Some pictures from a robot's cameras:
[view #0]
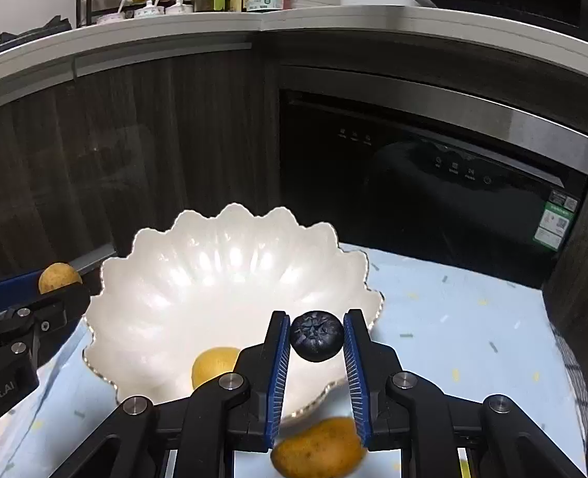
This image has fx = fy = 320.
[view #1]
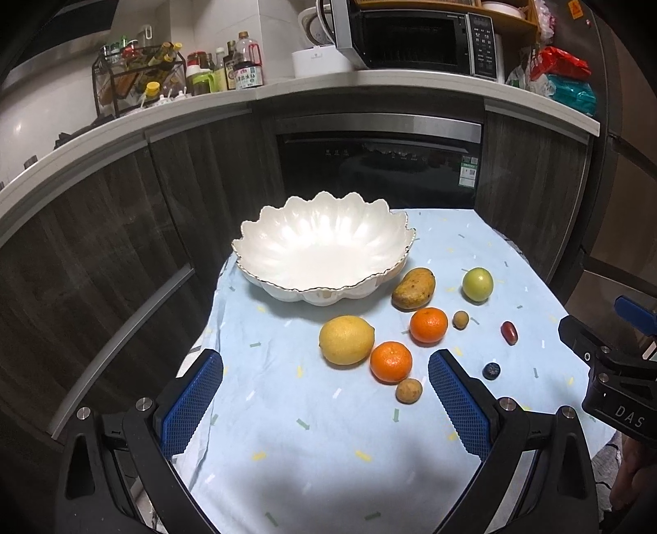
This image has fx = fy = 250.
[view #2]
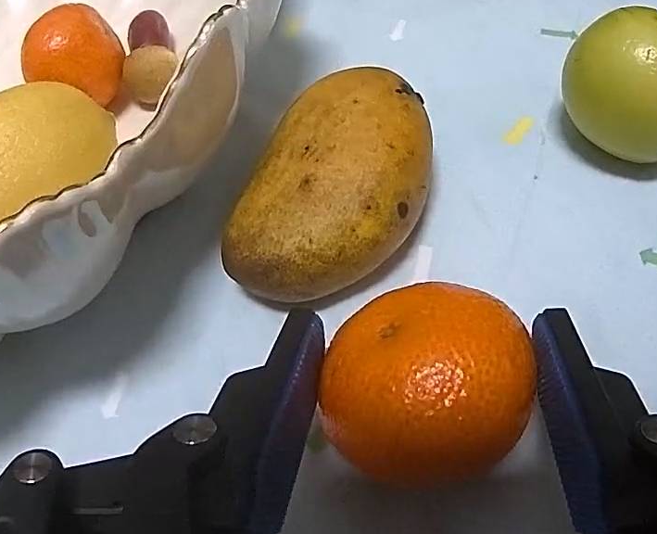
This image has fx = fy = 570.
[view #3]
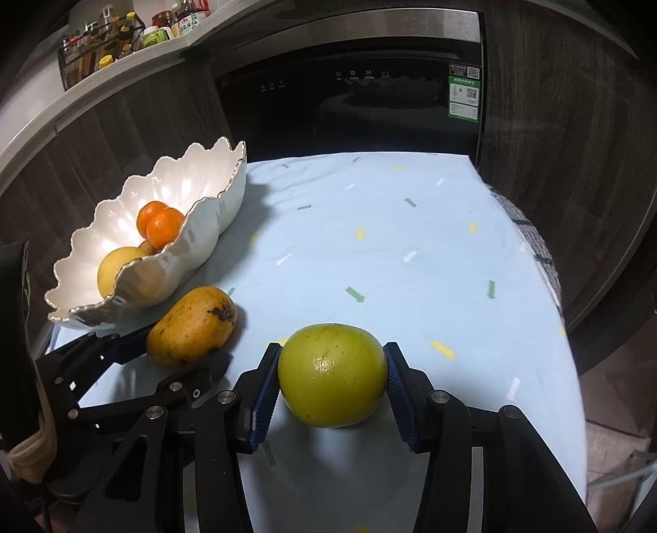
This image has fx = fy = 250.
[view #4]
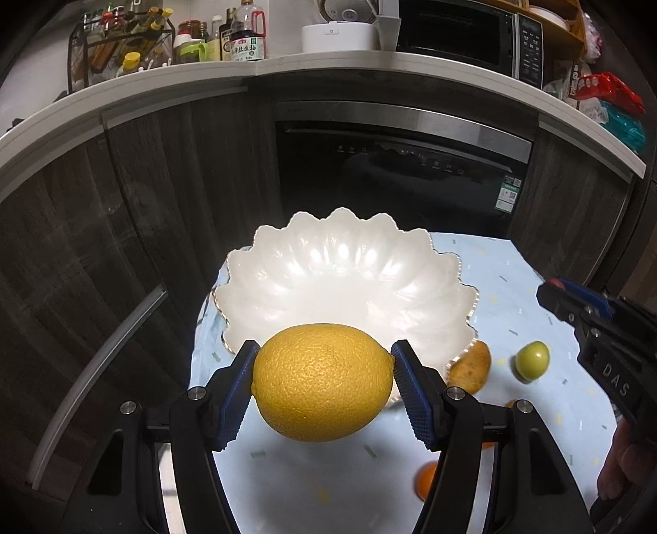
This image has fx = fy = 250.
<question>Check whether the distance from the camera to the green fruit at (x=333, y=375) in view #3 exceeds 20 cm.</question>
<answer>No.</answer>
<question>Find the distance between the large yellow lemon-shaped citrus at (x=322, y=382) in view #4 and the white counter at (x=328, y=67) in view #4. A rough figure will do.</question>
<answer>55 cm.</answer>
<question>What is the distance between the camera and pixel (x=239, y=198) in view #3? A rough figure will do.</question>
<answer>20 cm.</answer>
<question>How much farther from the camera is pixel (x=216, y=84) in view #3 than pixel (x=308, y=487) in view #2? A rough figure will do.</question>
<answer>30 cm.</answer>
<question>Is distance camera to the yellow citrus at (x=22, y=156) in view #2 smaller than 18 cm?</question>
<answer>Yes.</answer>
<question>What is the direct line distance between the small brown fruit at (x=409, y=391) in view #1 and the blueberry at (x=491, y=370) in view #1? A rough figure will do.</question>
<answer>10 cm.</answer>
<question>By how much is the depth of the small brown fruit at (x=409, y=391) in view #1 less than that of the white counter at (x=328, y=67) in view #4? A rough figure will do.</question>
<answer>15 cm.</answer>
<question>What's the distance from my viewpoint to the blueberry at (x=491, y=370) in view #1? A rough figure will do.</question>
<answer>23 cm.</answer>
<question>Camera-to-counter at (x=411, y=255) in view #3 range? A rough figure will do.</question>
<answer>18 cm.</answer>
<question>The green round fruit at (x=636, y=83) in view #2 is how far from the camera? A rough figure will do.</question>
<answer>13 cm.</answer>
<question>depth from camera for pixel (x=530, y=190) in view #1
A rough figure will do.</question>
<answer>46 cm.</answer>
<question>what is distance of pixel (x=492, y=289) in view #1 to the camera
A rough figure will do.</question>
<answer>34 cm.</answer>
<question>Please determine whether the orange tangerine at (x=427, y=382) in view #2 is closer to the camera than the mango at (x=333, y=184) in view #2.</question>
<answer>Yes.</answer>
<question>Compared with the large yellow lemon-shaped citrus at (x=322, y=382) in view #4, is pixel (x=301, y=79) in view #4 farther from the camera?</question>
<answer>Yes.</answer>
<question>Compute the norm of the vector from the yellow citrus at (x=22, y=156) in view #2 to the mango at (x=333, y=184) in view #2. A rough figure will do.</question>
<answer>8 cm.</answer>
